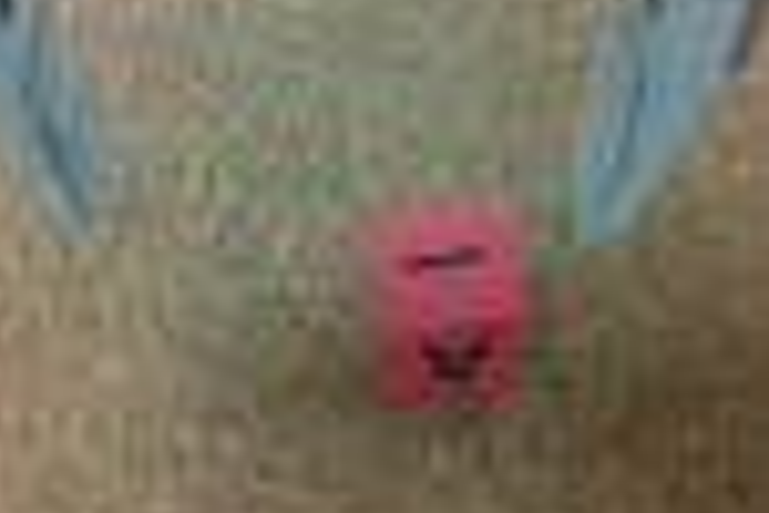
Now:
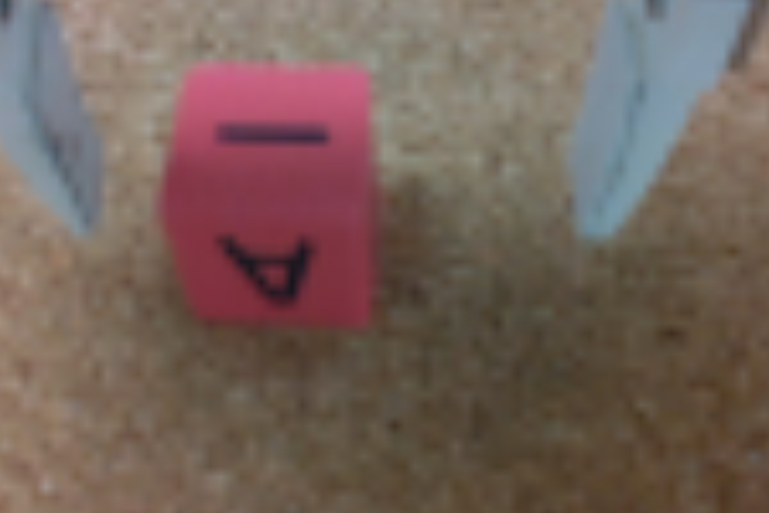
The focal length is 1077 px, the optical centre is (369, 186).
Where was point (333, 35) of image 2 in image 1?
[407, 153]
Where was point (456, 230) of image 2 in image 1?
[555, 298]
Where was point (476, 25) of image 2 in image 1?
[516, 127]
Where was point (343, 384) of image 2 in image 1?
[512, 433]
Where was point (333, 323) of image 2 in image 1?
[491, 388]
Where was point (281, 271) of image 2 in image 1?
[460, 360]
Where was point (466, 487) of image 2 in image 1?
[626, 492]
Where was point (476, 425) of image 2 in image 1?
[619, 445]
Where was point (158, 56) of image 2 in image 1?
[274, 193]
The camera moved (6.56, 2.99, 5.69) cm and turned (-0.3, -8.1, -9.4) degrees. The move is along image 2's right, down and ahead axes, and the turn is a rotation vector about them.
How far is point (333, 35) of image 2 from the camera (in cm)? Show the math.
Match in image 1: (407, 153)
Lens distortion: small
With the camera's turn undone = (407, 153) rotated by (0.3, 8.1, 9.4) degrees = (566, 166)
Disparity in x = 566 - 333 = 233 px
Pixels from centre = 566 - 369 = 197 px
Depth = (focal length * move right - pixels from centre * move ahead) / disparity = (1077 * 6.56 - 197 * 5.69) / 233 = (7065.12 - 1120.93) / 233 = 5944.19 / 233 = 25.5 cm
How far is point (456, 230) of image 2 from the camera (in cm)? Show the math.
Match in image 1: (555, 298)
Lens distortion: small
With the camera's turn undone = (555, 298) rotated by (0.3, 8.1, 9.4) degrees = (695, 339)
Disparity in x = 695 - 456 = 239 px
Pixels from centre = 695 - 369 = 326 px
Depth = (focal length * move right - pixels from centre * move ahead) / disparity = (1077 * 6.56 - 326 * 5.69) / 239 = (7065.12 - 1854.94) / 239 = 5210.18 / 239 = 21.8 cm
